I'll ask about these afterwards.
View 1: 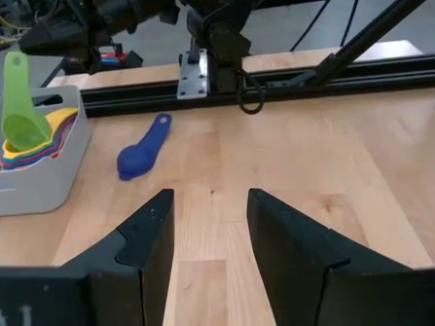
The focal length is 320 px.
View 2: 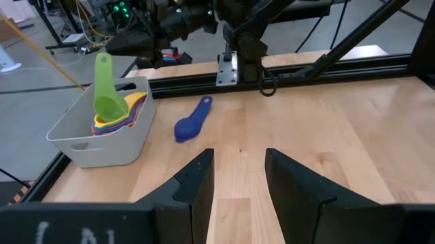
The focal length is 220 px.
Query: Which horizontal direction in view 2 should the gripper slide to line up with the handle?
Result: left
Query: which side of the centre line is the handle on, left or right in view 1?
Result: left
